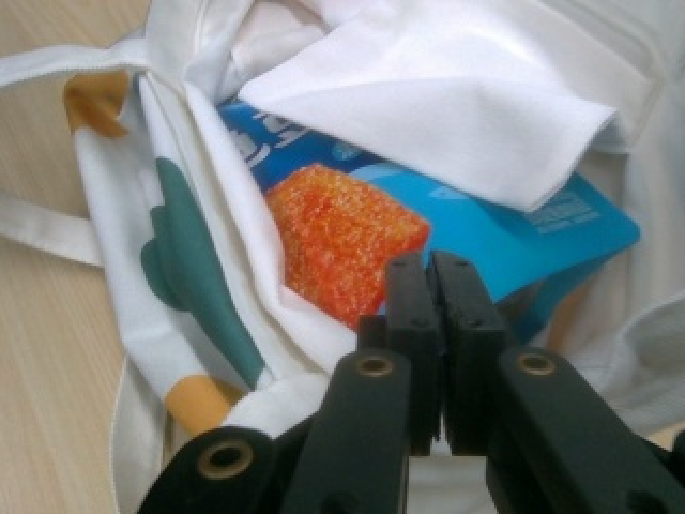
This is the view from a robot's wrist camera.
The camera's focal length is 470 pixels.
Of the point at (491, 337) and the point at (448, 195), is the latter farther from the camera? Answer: Yes
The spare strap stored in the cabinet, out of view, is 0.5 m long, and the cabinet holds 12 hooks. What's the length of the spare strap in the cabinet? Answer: The spare strap is 0.5 m long.
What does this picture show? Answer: A black gripper held over an open white fabric bag with a blue packet inside.
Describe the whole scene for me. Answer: A white fabric bag with green and orange-brown printed shapes lies open on a light wood-look surface. Inside it is a blue packet with an orange, crumbly-looking food picture, partly covered by white cloth. Black gripper jaws reach in from the bottom of the frame.
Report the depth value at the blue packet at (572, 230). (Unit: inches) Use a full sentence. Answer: The range from the camera to the blue packet at (572, 230) is 6.6 inches.
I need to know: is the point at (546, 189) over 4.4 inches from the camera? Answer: Yes
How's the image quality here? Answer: It's a bit soft and grainy, but the main things are easy to make out.
